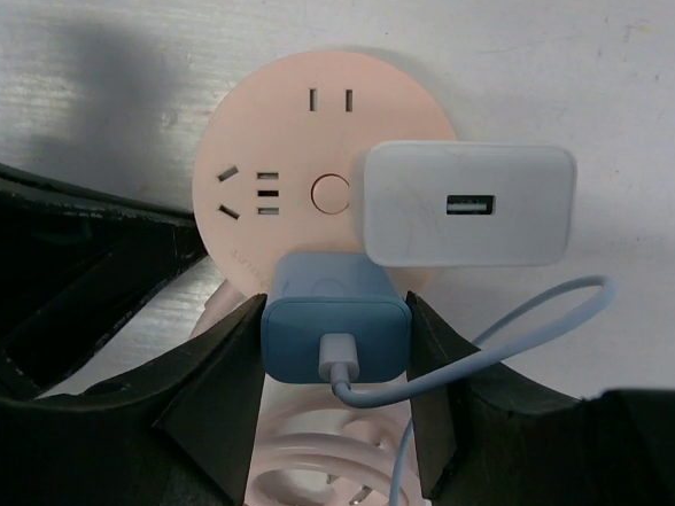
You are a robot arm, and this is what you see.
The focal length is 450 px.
(1) As seen in the photo, which lies farther from the camera: point (x=206, y=52) or point (x=529, y=189)? Tell me briefly.
Solution: I'd go with point (x=206, y=52).
(2) Distance, point (x=529, y=189) to point (x=645, y=320) in cm? Tell me briefly.
Solution: Just about 15.1 centimetres.
(3) Tell me the distance between the camera and point (x=645, y=320). (in cm) Tell me briefly.
Solution: Approximately 20.5 centimetres.
(4) How far is point (x=328, y=382) to point (x=53, y=189) in cm? Tell me briefly.
Solution: 10.4 centimetres or so.
(5) Please determine whether point (x=173, y=300) is closer to the camera than point (x=53, y=189). Yes or no?
Solution: No.
(6) What's the z-distance of point (x=28, y=178) from the camera in cm? Tell me briefly.
Solution: The camera is 13.9 centimetres from point (x=28, y=178).
(7) Between point (x=28, y=178) and point (x=206, y=52), what's the distance in cm? Tell me briefly.
Solution: The distance is about 8.2 centimetres.
